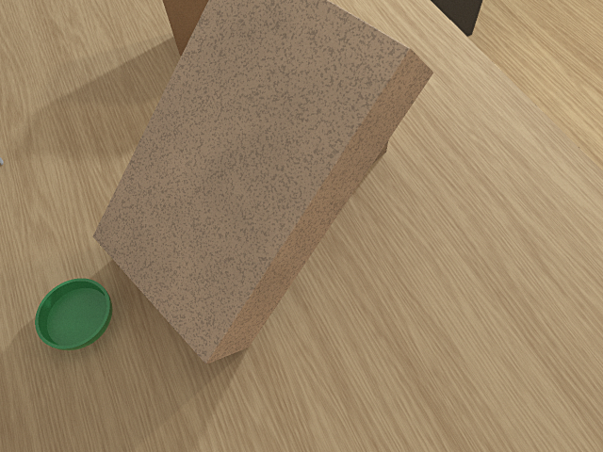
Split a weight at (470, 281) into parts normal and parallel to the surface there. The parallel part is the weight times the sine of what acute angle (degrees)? 0 degrees
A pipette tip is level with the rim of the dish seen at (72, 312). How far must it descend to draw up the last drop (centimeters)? 0.9 cm
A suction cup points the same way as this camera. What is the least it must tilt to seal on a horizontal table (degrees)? 30 degrees
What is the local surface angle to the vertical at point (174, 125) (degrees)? 50 degrees
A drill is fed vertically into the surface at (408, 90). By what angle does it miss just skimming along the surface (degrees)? 0 degrees
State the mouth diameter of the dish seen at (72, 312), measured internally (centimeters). 4.9 cm
